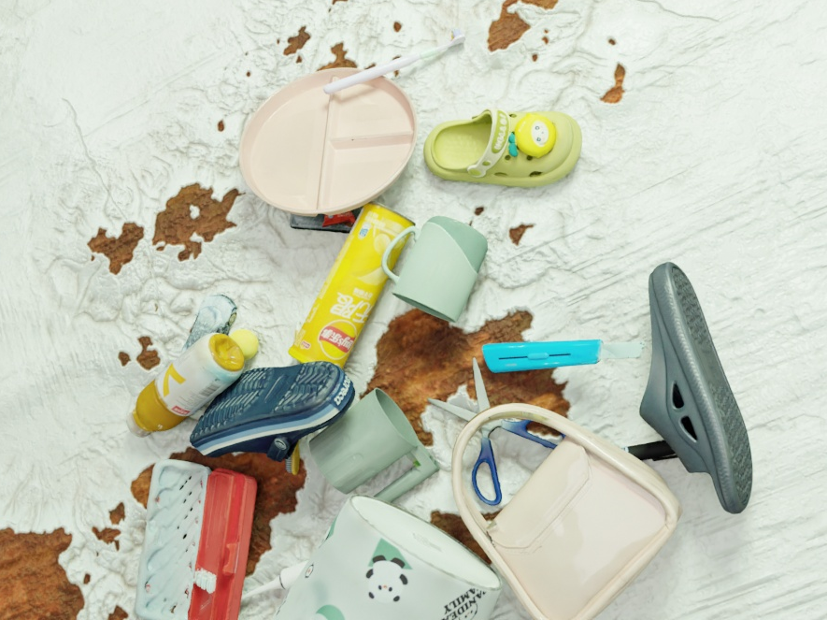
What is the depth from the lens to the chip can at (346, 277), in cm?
104.5
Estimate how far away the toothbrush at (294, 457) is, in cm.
107.5
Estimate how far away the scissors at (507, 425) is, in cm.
99.7
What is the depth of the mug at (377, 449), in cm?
100.8
